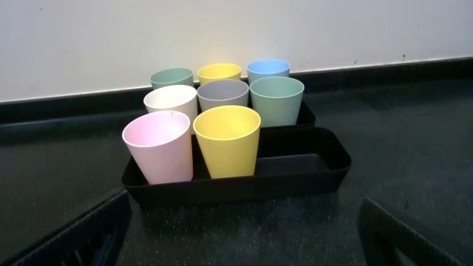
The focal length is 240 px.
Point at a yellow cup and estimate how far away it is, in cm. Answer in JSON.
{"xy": [227, 125], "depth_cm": 31.2}
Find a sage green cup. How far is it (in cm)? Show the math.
Position in the image: (268, 102)
Opposite edges: (252, 101), (301, 101)
Span in the image = 301 − 252 = 49 px
True span ≈ 6.7 cm
Distance from the camera = focal length × true span ÷ span in the image = 240 × 6.7 ÷ 49 = 32.8 cm
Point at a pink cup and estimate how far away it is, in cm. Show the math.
Position in the image: (157, 133)
Opposite edges: (154, 112), (161, 183)
Span in the image = √((161 − 154)² + (183 − 112)²) = 71 px
True span ≈ 9.2 cm
Distance from the camera = focal length × true span ÷ span in the image = 240 × 9.2 ÷ 71 = 31.1 cm
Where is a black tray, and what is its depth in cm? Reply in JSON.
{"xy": [304, 159], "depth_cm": 33.4}
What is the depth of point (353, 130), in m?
0.382
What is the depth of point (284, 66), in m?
0.414
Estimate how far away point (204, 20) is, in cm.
42.1
